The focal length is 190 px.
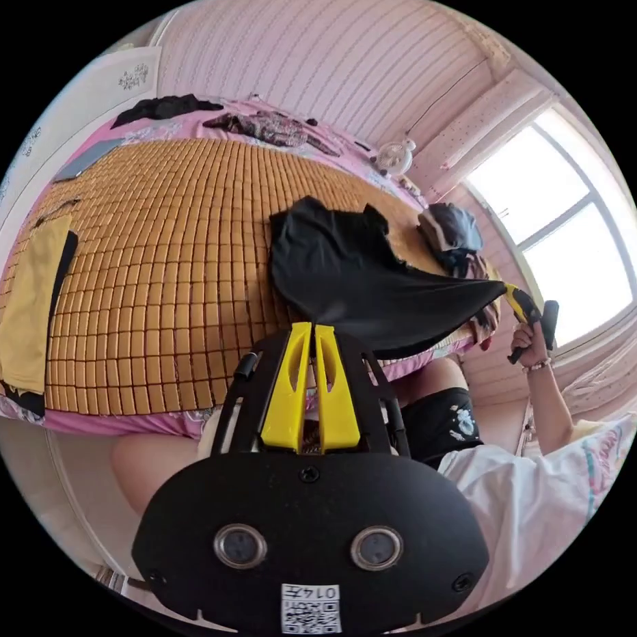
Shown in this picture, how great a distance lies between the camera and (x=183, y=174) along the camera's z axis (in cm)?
35.5

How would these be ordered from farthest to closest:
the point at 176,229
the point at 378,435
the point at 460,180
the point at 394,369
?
the point at 460,180 → the point at 394,369 → the point at 176,229 → the point at 378,435

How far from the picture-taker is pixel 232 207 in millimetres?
387

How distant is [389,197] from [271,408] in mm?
1152

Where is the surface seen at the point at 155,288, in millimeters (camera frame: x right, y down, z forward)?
(-272, -52, 251)

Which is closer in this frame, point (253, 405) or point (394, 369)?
point (253, 405)

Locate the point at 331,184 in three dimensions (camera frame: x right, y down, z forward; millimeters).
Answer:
(52, -522, 645)

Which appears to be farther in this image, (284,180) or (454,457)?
(284,180)

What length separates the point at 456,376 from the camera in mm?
467

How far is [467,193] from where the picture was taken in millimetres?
1314

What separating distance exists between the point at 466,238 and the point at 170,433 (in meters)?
1.143

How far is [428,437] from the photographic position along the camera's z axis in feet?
1.049

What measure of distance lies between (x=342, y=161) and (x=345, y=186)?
326mm

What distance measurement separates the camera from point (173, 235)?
29.4cm

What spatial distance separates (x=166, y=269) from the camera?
269 millimetres

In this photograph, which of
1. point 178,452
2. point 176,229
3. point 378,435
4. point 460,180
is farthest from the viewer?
point 460,180

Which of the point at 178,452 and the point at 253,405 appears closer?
the point at 253,405

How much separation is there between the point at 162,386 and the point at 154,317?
4.24 inches

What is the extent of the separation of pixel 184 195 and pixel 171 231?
0.127 metres

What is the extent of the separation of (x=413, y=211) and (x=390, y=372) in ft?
3.431

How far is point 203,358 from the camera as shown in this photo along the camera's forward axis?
0.842 feet

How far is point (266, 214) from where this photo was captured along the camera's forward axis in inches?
16.65

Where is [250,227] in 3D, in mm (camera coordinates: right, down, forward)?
(-151, -203, 386)
